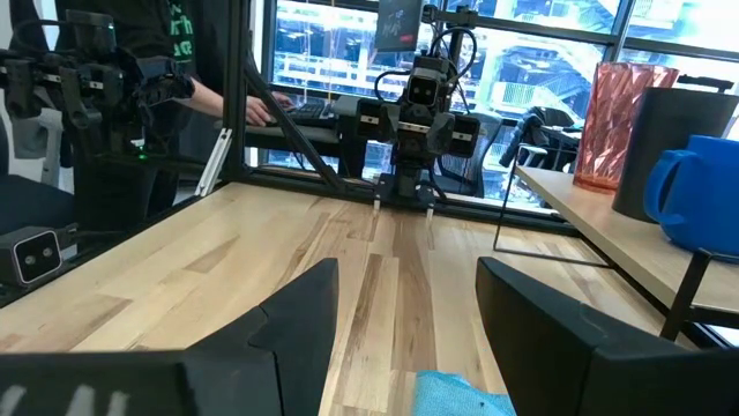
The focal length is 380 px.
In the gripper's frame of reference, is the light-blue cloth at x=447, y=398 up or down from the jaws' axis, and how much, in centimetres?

19.3 centimetres down

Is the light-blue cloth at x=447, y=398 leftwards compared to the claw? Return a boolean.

false

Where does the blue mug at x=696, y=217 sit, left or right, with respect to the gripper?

right

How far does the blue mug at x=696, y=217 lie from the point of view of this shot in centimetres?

29.7 centimetres

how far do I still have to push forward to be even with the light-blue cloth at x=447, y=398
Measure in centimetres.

13.2 centimetres

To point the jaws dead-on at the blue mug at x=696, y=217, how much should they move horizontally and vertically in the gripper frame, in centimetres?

24.7 centimetres right, 5.5 centimetres down

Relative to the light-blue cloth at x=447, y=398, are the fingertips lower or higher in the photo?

higher

